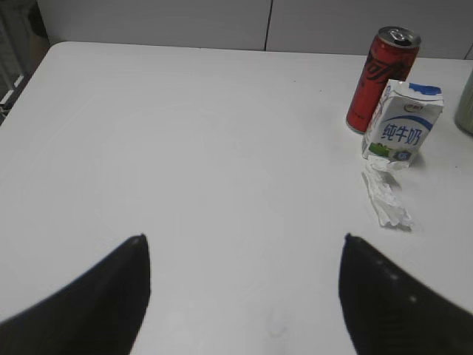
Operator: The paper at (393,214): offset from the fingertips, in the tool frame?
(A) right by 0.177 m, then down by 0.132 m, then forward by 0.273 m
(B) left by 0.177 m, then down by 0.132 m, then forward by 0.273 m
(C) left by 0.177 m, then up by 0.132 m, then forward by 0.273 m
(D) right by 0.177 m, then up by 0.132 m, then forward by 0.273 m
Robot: (A) right by 0.177 m, then down by 0.132 m, then forward by 0.273 m
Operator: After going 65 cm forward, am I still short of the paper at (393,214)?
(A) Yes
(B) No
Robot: (B) No
